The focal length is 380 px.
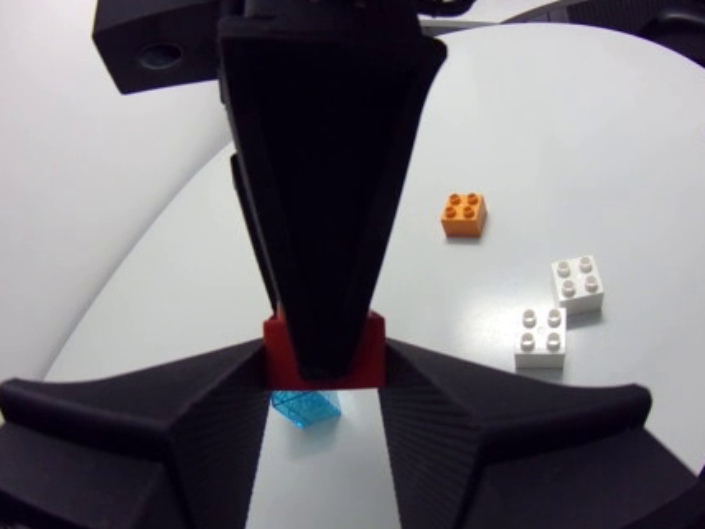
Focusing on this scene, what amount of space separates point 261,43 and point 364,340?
0.08m

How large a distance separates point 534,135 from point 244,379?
0.39 m

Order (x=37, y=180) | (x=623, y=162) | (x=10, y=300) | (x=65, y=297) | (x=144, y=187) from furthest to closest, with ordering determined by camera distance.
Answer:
(x=144, y=187), (x=65, y=297), (x=37, y=180), (x=10, y=300), (x=623, y=162)

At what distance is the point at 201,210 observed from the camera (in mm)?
585

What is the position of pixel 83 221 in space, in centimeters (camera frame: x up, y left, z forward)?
(7.4, 49.3, 55.5)

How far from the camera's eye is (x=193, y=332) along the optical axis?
0.37 m

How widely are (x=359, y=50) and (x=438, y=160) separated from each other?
0.34 meters

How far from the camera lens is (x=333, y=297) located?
0.08 m

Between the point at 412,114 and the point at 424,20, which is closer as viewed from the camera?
the point at 412,114

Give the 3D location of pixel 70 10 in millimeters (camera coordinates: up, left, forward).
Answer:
(501, 551, 449)

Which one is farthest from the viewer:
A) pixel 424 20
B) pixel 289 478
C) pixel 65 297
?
pixel 424 20

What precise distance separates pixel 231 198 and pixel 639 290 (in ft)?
1.80

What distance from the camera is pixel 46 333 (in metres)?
0.49

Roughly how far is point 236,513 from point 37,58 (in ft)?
2.55

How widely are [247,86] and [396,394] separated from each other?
75 millimetres

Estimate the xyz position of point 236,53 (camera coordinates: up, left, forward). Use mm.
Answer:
(40, 22, 61)

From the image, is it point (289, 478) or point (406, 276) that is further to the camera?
point (406, 276)

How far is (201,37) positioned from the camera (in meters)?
0.10

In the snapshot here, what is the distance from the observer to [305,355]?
8.1 centimetres

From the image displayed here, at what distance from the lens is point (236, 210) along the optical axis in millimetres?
524

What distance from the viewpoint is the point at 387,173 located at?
7.6cm

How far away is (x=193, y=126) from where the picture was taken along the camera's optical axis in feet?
2.51

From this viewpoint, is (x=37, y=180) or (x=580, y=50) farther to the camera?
(x=37, y=180)
